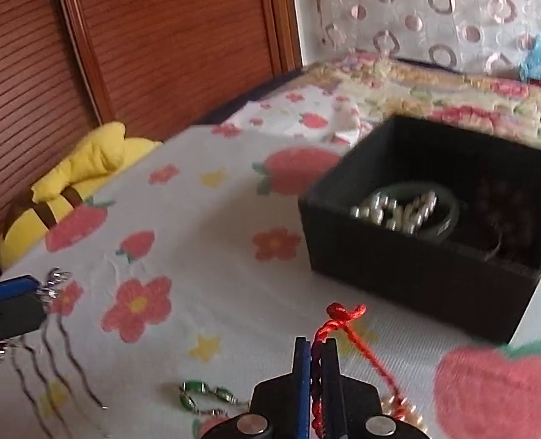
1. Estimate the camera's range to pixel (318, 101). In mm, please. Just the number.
1047
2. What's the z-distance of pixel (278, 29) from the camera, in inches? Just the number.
49.5
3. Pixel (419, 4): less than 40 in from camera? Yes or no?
no
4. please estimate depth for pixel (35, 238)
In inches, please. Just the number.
20.2
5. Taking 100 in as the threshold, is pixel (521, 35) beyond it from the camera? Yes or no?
no
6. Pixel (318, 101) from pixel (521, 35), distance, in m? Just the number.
1.301
